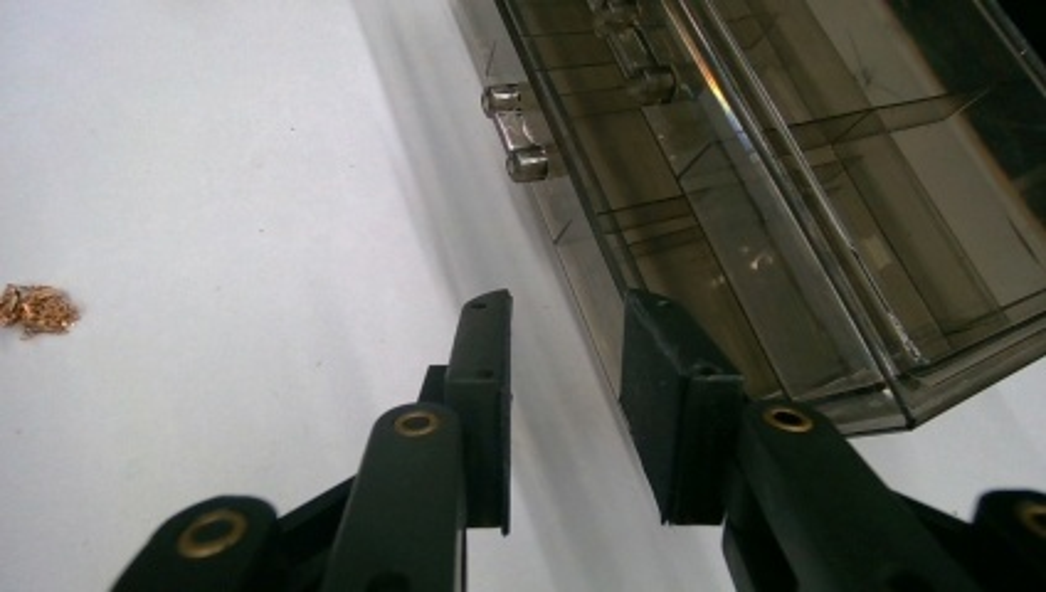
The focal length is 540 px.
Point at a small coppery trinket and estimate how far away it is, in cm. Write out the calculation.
Pixel: (38, 307)
Opposite edges: (39, 287), (39, 331)
Size in the image = 331 - 287 = 44 px
Physical size ≈ 1.5 cm
Distance from the camera = focal length * physical size / size in the image = 540 * 1.5 / 44 = 18.4 cm
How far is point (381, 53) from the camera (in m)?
0.236
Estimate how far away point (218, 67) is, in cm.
21.4
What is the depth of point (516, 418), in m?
0.195
